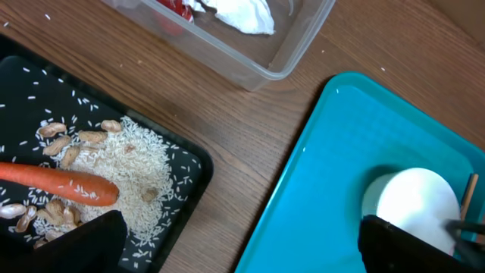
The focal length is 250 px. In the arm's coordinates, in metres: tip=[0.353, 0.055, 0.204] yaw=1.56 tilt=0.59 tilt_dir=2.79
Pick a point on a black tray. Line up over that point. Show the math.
Black tray: pixel (31, 83)
Where the gripper would land: (205, 180)
Gap right in the image: about -0.194 m
Gap up in the image: about 0.107 m
Image right, in the arm's axes = (cos(yaw), sin(yaw)) = (cos(1.56), sin(1.56)) = (0.011, 1.000)
Image up, in the arm's axes = (-sin(yaw), cos(yaw)) = (-1.000, 0.011)
Move = gap right * image right + gap up * image up = -0.194 * (0.011, 1.000) + 0.107 * (-1.000, 0.011) = (-0.109, -0.193) m
Target = tip + move = (0.353, 0.055) + (-0.109, -0.193) = (0.244, -0.138) m
Distance to move = sqrt((-0.109)^2 + (-0.193)^2) = 0.222 m
Lined up to begin with (within 0.02 m)? 0.222 >= 0.02, so no
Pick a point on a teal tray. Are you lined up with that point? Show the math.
Teal tray: pixel (342, 152)
Where the gripper would land: (205, 180)
Gap right in the image: about 0.186 m
Gap up in the image: about 0.037 m
Image right, in the arm's axes = (cos(yaw), sin(yaw)) = (cos(1.56), sin(1.56)) = (0.011, 1.000)
Image up, in the arm's axes = (-sin(yaw), cos(yaw)) = (-1.000, 0.011)
Move = gap right * image right + gap up * image up = 0.186 * (0.011, 1.000) + 0.037 * (-1.000, 0.011) = (-0.035, 0.186) m
Target = tip + move = (0.353, 0.055) + (-0.035, 0.186) = (0.318, 0.241) m
Distance to move = sqrt((-0.035)^2 + 0.186^2) = 0.189 m
Lined up (within 0.02 m)? 0.189 >= 0.02, so no
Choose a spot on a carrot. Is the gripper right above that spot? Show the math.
Carrot: pixel (61, 182)
Where the gripper would land: (205, 180)
Gap right in the image: about -0.148 m
Gap up in the image: about 0.000 m
Image right, in the arm's axes = (cos(yaw), sin(yaw)) = (cos(1.56), sin(1.56)) = (0.011, 1.000)
Image up, in the arm's axes = (-sin(yaw), cos(yaw)) = (-1.000, 0.011)
Move = gap right * image right + gap up * image up = -0.148 * (0.011, 1.000) + 0.000 * (-1.000, 0.011) = (-0.002, -0.148) m
Target = tip + move = (0.353, 0.055) + (-0.002, -0.148) = (0.351, -0.093) m
Distance to move = sqrt((-0.002)^2 + (-0.148)^2) = 0.148 m
Lined up (within 0.02 m)? 0.148 >= 0.02, so no
